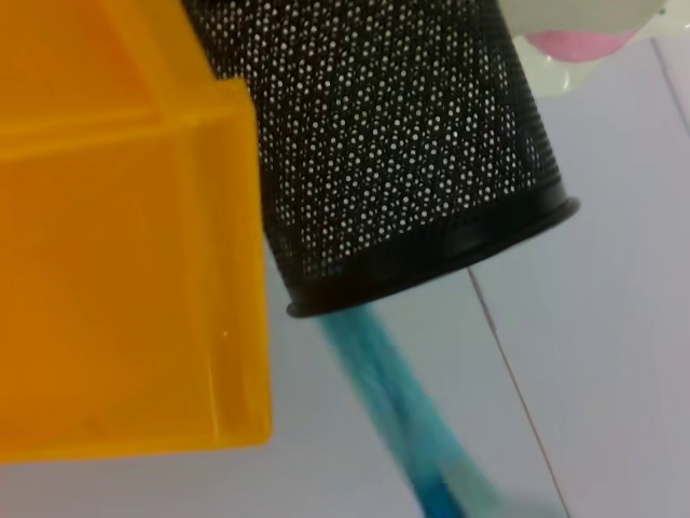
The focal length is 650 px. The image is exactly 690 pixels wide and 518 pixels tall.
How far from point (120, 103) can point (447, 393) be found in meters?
0.402

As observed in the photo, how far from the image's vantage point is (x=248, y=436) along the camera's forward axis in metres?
0.135

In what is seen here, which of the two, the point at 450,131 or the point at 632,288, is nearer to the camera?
the point at 450,131

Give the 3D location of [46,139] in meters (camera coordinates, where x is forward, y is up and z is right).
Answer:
(0.092, 0.017, -0.042)

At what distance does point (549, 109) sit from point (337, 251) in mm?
501

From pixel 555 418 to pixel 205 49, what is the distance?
449 millimetres

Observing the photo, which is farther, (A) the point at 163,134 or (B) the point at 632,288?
(B) the point at 632,288

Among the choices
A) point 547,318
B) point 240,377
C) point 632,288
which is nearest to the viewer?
point 240,377

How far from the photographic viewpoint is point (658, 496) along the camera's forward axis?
572 millimetres

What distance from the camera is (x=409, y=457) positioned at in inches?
17.23

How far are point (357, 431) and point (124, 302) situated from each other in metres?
0.304

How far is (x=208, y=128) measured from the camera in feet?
0.347

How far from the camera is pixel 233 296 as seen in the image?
0.121 meters

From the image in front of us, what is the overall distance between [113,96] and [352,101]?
63mm

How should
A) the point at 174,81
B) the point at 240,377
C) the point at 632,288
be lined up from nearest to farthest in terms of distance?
the point at 174,81 < the point at 240,377 < the point at 632,288

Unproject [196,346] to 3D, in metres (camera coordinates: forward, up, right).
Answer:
(0.126, -0.017, -0.030)

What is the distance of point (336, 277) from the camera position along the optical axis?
15.8cm

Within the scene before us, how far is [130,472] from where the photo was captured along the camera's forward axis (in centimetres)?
35.4

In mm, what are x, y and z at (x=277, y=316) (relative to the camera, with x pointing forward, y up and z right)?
(404, -35, -46)

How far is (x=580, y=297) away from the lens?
57.1 cm

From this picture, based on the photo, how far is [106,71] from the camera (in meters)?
0.095

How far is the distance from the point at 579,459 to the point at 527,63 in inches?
12.41

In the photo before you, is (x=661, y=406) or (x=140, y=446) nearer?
(x=140, y=446)
